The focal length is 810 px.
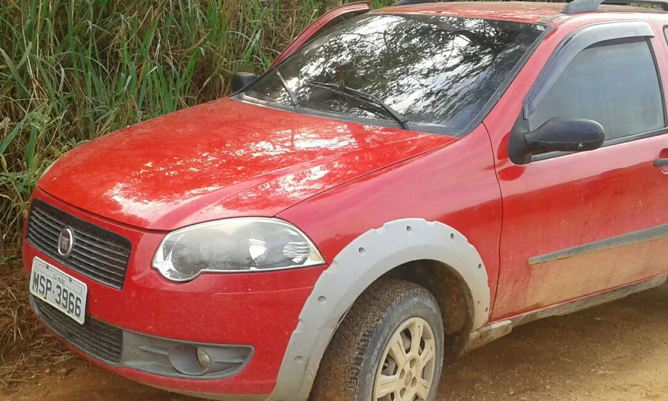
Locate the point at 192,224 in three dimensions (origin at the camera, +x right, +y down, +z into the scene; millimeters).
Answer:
(-445, 75, 2512)

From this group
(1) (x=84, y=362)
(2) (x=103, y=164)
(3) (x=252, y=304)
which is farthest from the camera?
(1) (x=84, y=362)

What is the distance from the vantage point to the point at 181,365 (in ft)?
8.44

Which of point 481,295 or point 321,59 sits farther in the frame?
point 321,59

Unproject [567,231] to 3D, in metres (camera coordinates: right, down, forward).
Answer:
(0.92, 0.12, 3.29)

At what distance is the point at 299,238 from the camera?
8.26ft

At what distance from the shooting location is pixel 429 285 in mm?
3083

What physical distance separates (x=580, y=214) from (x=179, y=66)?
2.92 metres

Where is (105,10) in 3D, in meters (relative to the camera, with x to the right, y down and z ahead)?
(-1.42, -1.18, 4.90)

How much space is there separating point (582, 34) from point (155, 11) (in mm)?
2764

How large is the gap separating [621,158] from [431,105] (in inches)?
33.7

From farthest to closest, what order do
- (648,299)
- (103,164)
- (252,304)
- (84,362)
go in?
1. (648,299)
2. (84,362)
3. (103,164)
4. (252,304)

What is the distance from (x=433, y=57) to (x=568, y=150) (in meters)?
0.72

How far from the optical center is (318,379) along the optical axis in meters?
2.72

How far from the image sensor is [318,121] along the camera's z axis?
10.7ft

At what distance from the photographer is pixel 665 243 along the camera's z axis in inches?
149

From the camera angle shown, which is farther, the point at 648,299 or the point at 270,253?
the point at 648,299

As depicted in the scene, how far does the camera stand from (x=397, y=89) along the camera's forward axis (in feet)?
11.1

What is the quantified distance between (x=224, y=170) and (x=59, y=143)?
201 centimetres

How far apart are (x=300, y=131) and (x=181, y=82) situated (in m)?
2.13

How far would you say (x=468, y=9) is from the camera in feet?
12.7

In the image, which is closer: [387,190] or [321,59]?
[387,190]

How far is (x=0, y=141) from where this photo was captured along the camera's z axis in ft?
13.6
